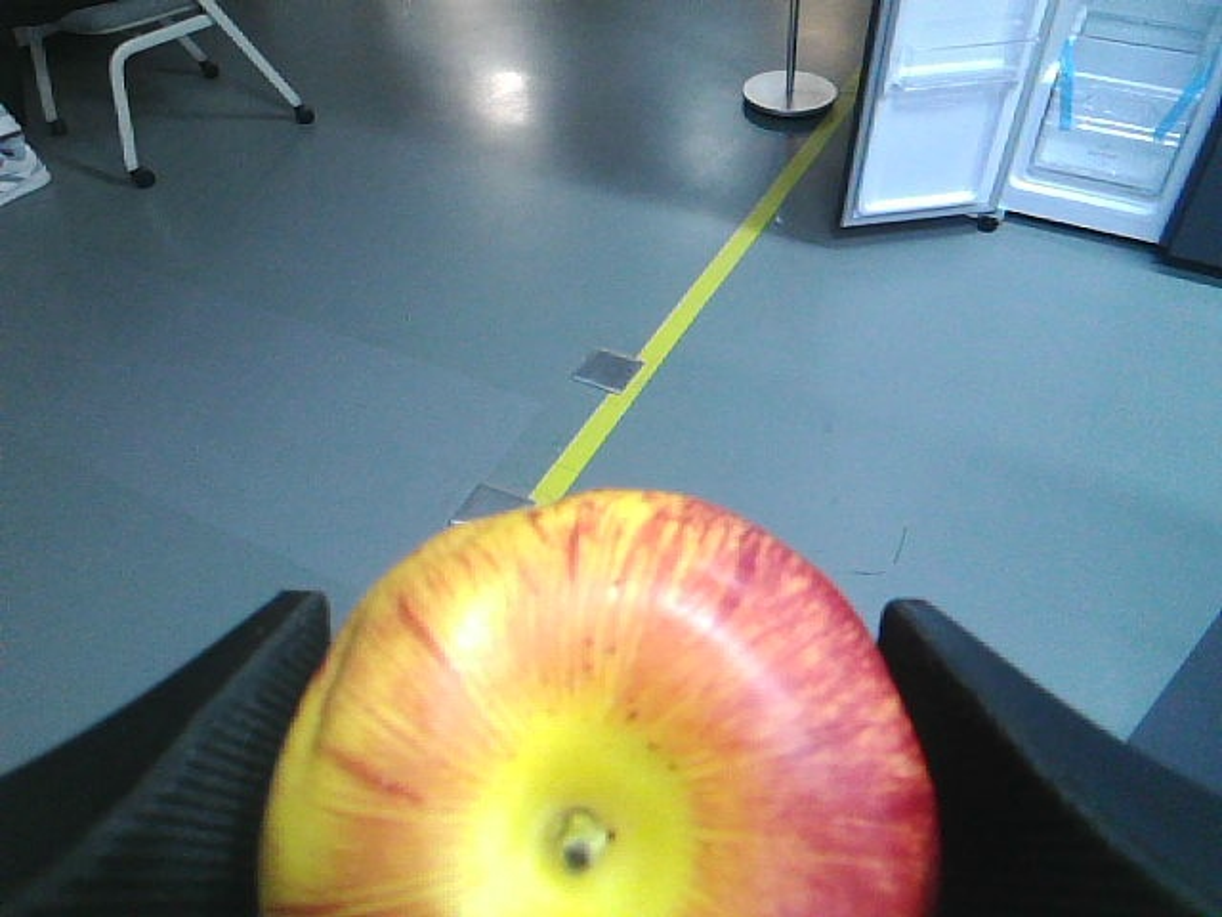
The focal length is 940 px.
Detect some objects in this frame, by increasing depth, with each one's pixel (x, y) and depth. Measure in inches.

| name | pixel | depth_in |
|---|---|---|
| white mini fridge | [1087, 113] | 84.2 |
| metal pole stand | [789, 92] | 110.1 |

